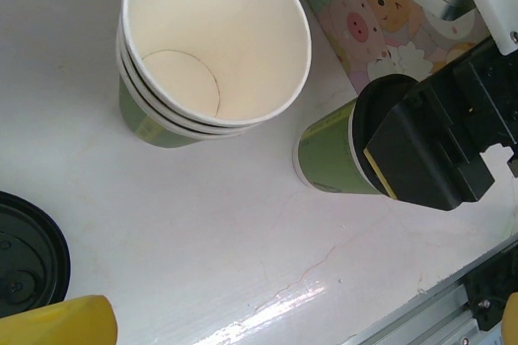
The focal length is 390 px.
Q: Is the cup at (216, 32) inside a full-height crop that spans from the image's right edge to the gripper?
A: No.
Q: When the wrist drifts left in the image from above the black lid at (28, 261), is it going away from or toward the cup at (216, 32)?
A: Away from.
